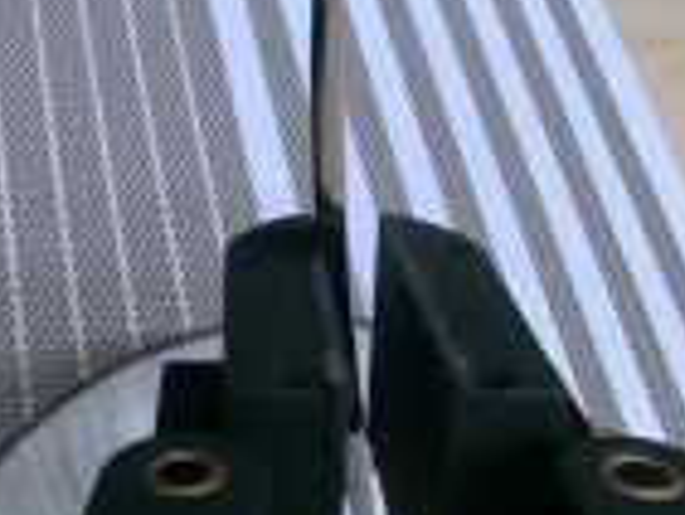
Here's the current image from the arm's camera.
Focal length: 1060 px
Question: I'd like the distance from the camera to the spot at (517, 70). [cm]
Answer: ~33.7cm.

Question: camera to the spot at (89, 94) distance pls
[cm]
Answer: ~26.2cm.

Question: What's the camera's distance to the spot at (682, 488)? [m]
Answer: ~0.072m.

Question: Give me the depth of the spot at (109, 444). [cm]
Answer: ~19.1cm.

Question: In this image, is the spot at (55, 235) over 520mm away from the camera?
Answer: No.

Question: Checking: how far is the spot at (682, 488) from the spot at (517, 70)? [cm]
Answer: ~27.8cm.

